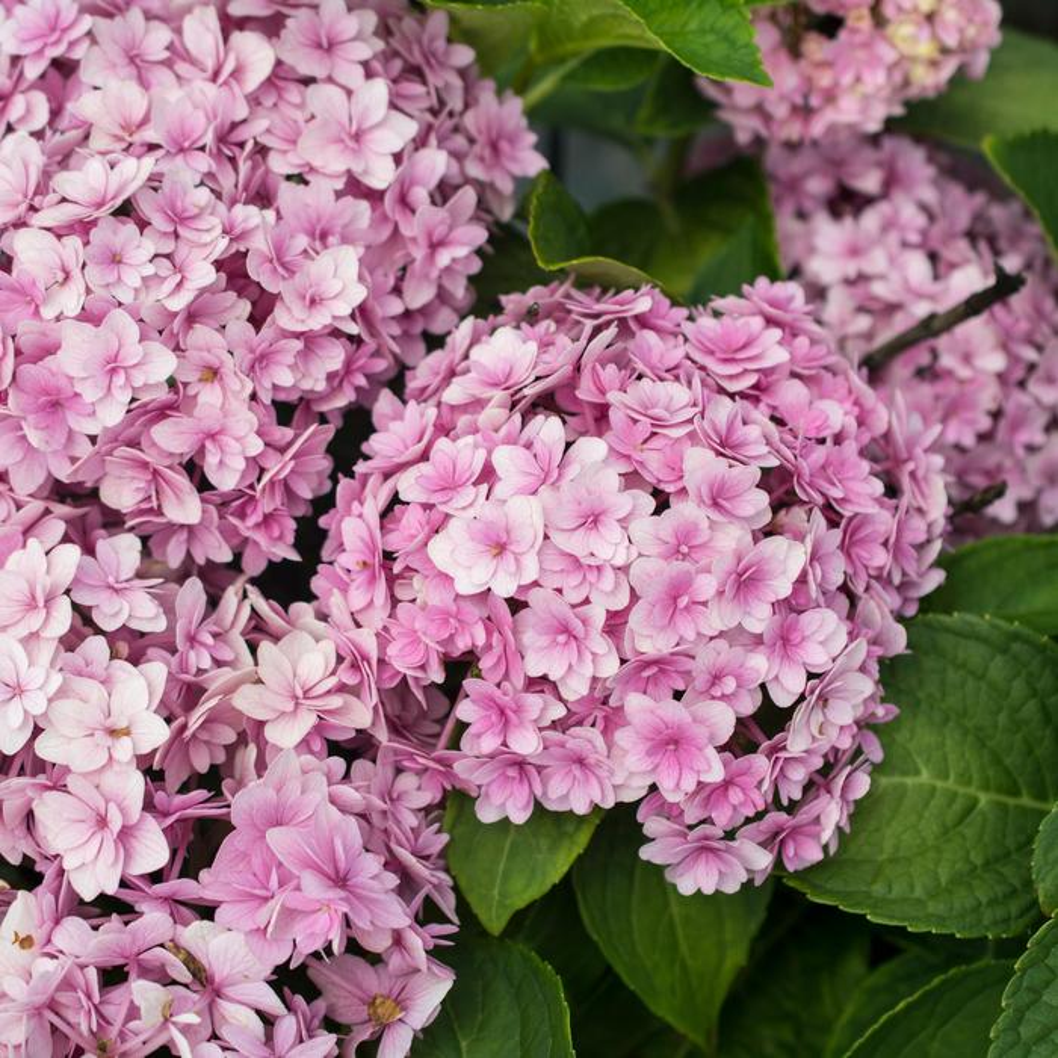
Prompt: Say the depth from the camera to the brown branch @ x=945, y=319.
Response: Roughly 0.670 m

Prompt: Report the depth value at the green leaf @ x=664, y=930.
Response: Roughly 0.623 m

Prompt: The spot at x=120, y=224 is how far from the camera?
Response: Roughly 0.570 m

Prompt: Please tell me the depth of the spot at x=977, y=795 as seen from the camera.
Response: Roughly 0.616 m

